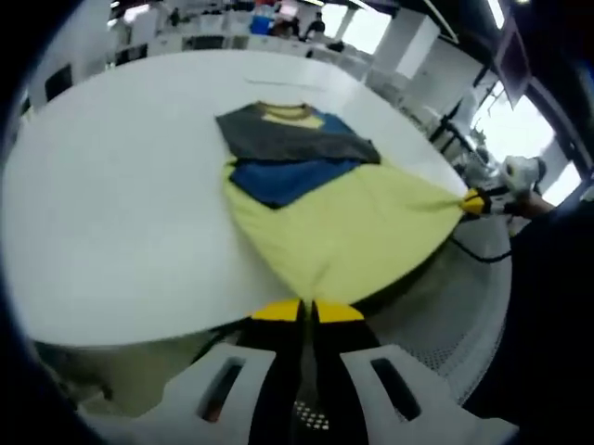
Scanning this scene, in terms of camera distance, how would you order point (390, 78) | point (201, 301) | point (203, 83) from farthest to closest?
point (390, 78) → point (203, 83) → point (201, 301)

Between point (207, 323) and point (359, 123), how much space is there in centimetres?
57.6

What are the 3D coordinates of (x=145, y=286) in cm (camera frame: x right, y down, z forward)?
(-16.3, 7.1, 14.2)

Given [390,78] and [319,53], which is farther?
[390,78]

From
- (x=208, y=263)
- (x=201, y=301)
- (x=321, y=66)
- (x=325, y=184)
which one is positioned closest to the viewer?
(x=201, y=301)

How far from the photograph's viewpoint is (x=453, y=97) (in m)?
2.97

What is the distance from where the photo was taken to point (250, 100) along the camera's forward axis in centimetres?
39.8

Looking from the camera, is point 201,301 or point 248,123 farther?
point 248,123

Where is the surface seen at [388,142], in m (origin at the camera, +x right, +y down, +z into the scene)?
(0.241, -0.218, 0.508)

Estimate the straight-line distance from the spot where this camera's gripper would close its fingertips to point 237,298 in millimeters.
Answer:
87

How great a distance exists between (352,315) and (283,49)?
2.70 meters

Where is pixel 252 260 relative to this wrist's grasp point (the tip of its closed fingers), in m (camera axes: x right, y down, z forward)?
(-0.053, -0.005, 0.078)

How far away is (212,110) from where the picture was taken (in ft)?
1.09

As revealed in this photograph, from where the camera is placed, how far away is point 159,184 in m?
0.21

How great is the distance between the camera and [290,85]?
1.751 ft

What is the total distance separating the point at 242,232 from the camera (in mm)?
215

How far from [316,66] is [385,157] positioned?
0.82 metres

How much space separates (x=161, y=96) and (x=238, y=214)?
416mm

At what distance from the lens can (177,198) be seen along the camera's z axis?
0.21 metres

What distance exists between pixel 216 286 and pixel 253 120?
0.986ft

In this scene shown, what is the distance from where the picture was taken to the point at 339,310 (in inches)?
3.84

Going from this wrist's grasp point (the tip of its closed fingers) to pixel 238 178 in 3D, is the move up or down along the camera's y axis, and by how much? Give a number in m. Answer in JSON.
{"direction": "up", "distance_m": 0.101}

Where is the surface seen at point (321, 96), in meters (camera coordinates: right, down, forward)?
(0.053, -0.388, 0.550)

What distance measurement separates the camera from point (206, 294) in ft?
0.54

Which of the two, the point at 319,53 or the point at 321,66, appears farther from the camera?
the point at 319,53

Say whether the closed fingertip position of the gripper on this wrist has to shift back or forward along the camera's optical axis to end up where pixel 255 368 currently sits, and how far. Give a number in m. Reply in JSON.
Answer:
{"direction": "back", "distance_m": 0.075}

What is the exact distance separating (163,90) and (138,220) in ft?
1.36
